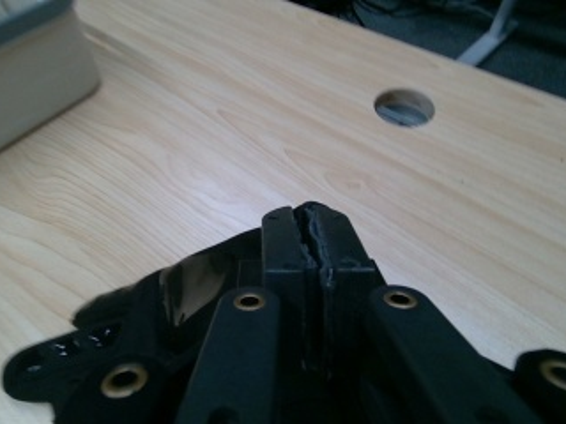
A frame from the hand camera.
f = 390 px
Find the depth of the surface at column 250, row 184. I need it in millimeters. about 282 mm
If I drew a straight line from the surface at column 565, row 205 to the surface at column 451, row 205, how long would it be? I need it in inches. about 2.9 in
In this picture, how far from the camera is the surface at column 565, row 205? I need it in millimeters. about 264 mm
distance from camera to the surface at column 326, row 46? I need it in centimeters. about 38.1 cm
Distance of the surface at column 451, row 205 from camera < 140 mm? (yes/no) no
